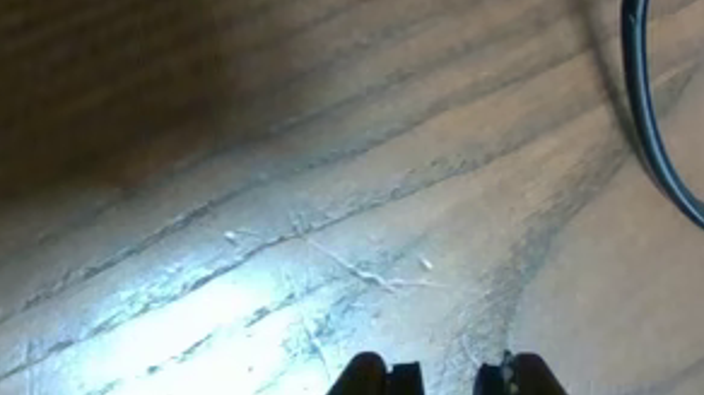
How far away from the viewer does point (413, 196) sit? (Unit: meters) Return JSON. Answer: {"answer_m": 0.150}
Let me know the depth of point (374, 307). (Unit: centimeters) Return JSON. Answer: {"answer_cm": 15.2}
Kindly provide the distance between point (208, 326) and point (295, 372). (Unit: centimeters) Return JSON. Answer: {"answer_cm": 1.9}
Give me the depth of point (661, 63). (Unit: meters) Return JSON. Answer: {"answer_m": 0.163}
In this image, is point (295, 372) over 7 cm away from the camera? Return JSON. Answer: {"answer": true}
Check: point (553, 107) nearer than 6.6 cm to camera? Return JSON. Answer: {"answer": false}
